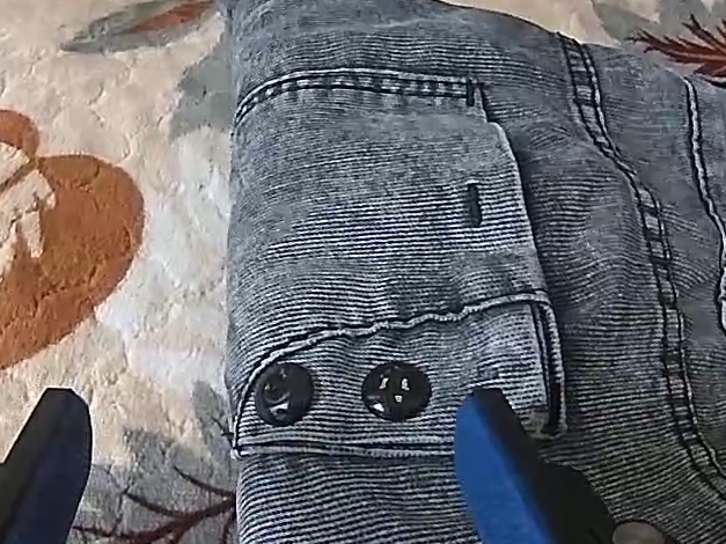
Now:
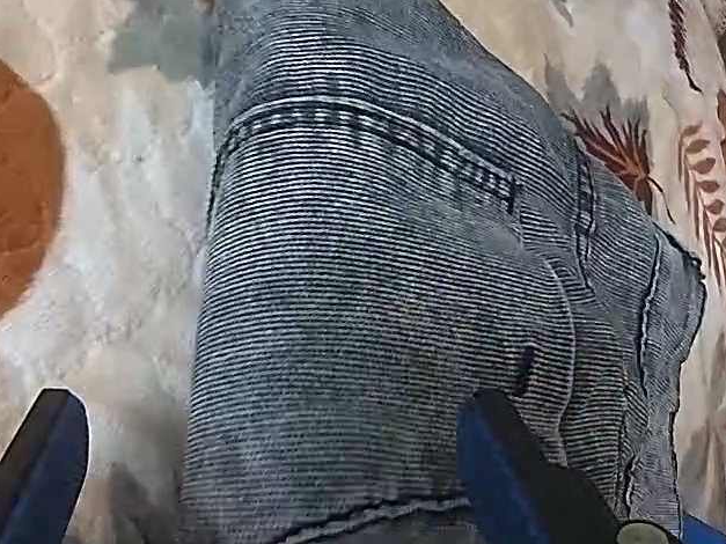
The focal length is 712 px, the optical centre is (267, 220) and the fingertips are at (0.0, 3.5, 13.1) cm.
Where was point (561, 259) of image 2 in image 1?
[544, 125]
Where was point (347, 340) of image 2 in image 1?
[298, 222]
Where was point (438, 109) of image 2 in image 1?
[371, 54]
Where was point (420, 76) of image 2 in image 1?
[351, 39]
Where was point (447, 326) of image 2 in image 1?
[384, 190]
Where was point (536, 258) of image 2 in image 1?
[486, 125]
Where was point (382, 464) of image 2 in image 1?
[345, 299]
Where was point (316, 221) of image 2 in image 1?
[269, 155]
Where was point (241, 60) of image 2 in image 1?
[234, 89]
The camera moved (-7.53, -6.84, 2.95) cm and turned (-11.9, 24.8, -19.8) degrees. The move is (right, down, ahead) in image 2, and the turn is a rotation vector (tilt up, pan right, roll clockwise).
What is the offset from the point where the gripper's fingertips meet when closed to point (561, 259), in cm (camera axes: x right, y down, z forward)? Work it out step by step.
Same point in image 1: (544, 125)
Lens distortion: large, but it has little effect on this depth
Corrected for the turn = (544, 125) rotated by (11.9, -24.8, 19.8) degrees = (272, 28)
Disparity in x = 272 − 561 = -289 px
Pixels from centre = 272 − 267 = 5 px
Depth = (focal length × move right − pixels from centre × move ahead) ÷ disparity = (712 × (-7.53) − 5 × 2.95) ÷ (-289) = (-5361.36 − 14.75) ÷ (-289) = -5376.11 ÷ (-289) = 18.6 cm
Right of the camera ≈ 8.2 cm
Down from the camera ≈ 1.1 cm
From the fingertips = (right, down, depth) − fingertips = (8.2, 1.1, 18.6) − (0.0, 3.5, 13.1) = (8.2, -2.4, 5.5) cm
Between the fingers? no
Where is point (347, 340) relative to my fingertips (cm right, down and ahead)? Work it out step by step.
Same point in image 1: (298, 222)
Lens distortion: small
Corrected for the turn = (298, 222) rotated by (11.9, -24.8, 19.8) degrees = (3, 21)
Disparity in x = 3 − 347 = -344 px
Pixels from centre = 3 − 267 = -264 px
Depth = (focal length × move right − pixels from centre × move ahead) ÷ disparity = (712 × (-7.53) − (-264) × 2.95) ÷ (-344) = (-5361.36 − (-778.8)) ÷ (-344) = -4582.56 ÷ (-344) = 13.3 cm
Right of the camera = (x − centre x) × depth ÷ focal length = (347 − 267) × 13.3 ÷ 712 = 1.5 cm
Down from the camera = (y − centre y) × depth ÷ focal length = (340 − 220) × 13.3 ÷ 712 = 2.2 cm
From the fingertips = (right, down, depth) − fingertips = (1.5, 2.2, 13.3) − (0.0, 3.5, 13.1) = (1.5, -1.3, 0.2) cm
Between the fingers? maybe
